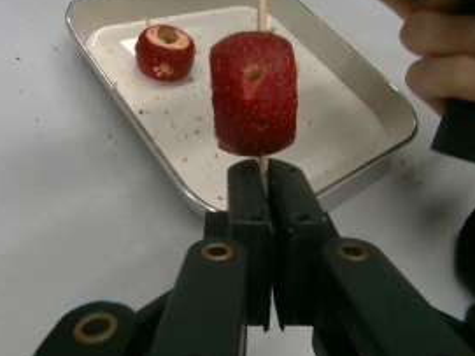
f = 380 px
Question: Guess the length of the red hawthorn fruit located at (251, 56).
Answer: 1.1 inches.

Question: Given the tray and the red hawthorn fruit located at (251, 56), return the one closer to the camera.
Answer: The red hawthorn fruit.

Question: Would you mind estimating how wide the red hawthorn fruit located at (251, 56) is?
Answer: 0.7 inches.

